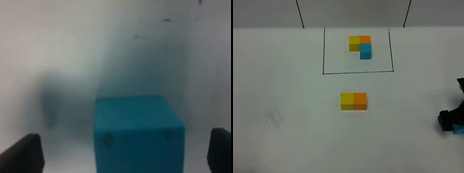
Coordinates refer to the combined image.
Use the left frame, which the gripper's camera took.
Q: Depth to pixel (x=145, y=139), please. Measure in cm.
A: 10.0 cm.
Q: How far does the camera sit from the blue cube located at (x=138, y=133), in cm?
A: 9.9 cm.
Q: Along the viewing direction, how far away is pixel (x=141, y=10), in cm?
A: 12.5 cm.
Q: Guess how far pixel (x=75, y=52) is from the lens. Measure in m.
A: 0.129 m.
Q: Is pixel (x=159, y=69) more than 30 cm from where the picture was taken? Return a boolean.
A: False
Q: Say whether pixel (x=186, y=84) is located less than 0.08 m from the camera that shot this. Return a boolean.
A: False
